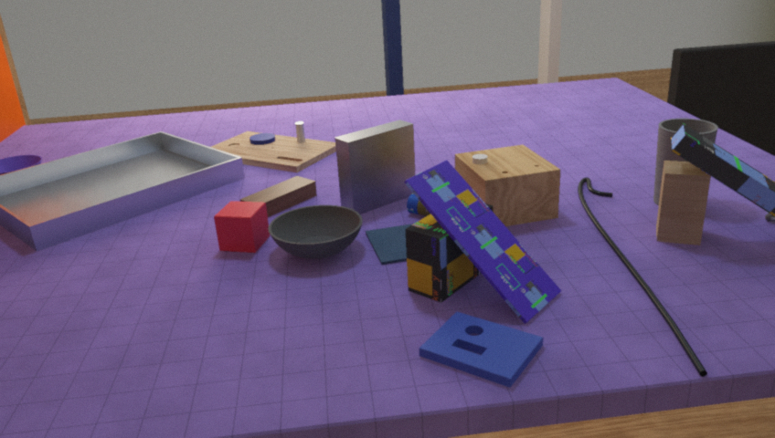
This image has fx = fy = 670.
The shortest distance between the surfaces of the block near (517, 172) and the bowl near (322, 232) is 15 cm.
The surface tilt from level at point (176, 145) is 90 degrees.
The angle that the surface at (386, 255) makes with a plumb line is 90 degrees.
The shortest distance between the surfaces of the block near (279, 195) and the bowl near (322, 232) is 7 cm.
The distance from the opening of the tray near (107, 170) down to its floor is 3 cm.
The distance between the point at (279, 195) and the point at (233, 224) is 13 cm.
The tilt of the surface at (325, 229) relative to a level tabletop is 39 degrees.
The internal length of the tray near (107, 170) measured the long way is 32 cm.
